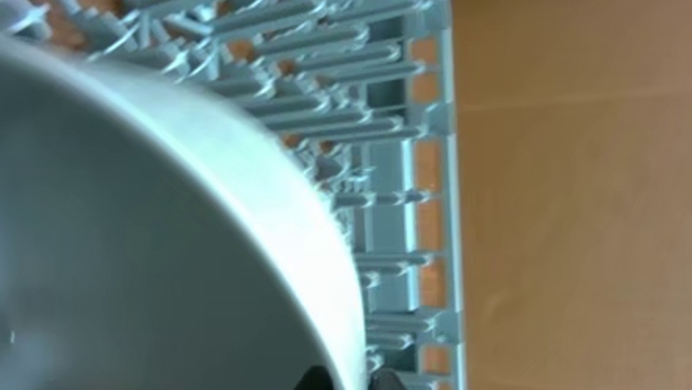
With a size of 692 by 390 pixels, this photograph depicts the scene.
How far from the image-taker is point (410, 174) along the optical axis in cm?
45.0

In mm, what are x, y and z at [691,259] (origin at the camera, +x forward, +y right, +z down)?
(582, 401, 74)

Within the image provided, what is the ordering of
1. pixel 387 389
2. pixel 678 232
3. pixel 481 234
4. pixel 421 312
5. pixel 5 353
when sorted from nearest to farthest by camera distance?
pixel 387 389, pixel 5 353, pixel 421 312, pixel 678 232, pixel 481 234

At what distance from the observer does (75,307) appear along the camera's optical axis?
14.2 cm

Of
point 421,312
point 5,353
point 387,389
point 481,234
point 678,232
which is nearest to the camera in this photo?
point 387,389

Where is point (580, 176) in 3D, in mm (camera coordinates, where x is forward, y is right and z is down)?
(634, 293, -24)

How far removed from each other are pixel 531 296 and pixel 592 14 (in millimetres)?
362

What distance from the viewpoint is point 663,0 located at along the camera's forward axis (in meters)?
0.599

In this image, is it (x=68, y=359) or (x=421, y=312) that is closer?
(x=68, y=359)

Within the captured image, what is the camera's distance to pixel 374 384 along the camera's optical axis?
0.272ft

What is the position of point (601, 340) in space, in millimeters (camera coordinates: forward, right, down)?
(617, 316, 180)

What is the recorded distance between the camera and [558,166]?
0.644 meters

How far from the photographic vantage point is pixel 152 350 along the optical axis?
14.3 cm

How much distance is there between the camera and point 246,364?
13.2cm

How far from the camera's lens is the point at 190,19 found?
0.980 ft

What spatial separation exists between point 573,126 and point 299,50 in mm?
414

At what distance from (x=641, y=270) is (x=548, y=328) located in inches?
5.14

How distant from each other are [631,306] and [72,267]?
0.638 metres

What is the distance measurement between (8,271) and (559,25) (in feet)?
2.198

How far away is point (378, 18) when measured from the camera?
1.438 ft

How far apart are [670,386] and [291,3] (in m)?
0.609

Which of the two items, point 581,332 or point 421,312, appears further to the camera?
point 581,332

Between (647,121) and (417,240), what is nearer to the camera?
(417,240)
